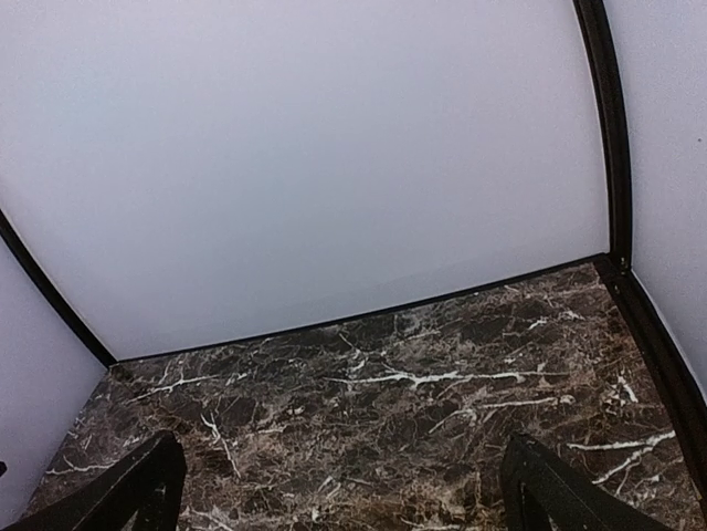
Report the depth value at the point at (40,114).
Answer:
approx. 51.7 cm
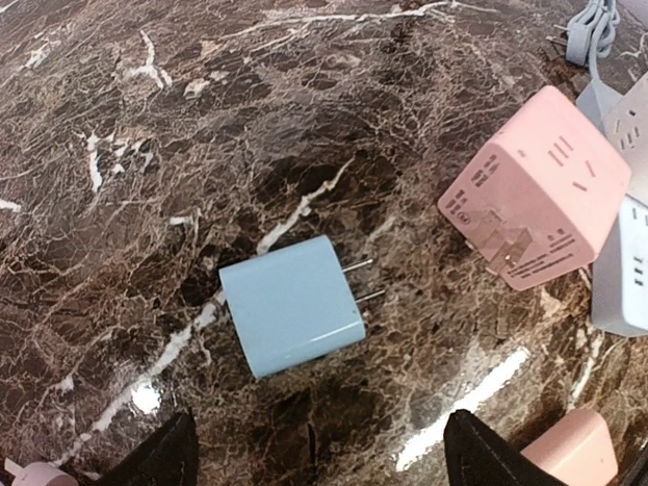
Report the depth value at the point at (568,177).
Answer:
approx. 11.0 cm
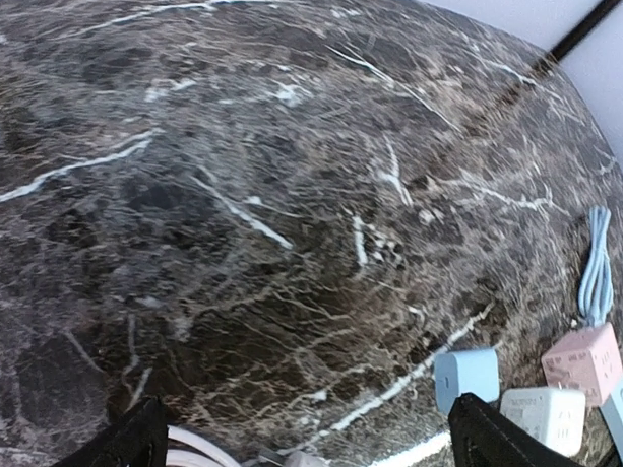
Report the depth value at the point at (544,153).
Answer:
approx. 40.2 cm
